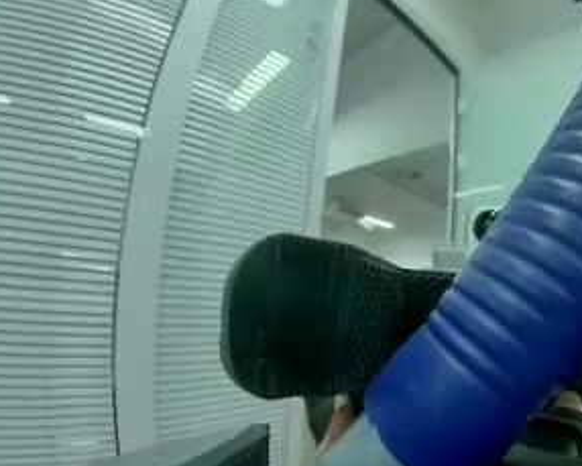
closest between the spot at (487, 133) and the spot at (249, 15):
spot at (249, 15)
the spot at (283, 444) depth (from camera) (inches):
34
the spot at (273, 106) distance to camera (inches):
37
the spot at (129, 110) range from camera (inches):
29
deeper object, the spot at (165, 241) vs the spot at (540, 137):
spot at (540, 137)
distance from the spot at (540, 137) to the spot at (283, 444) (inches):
70
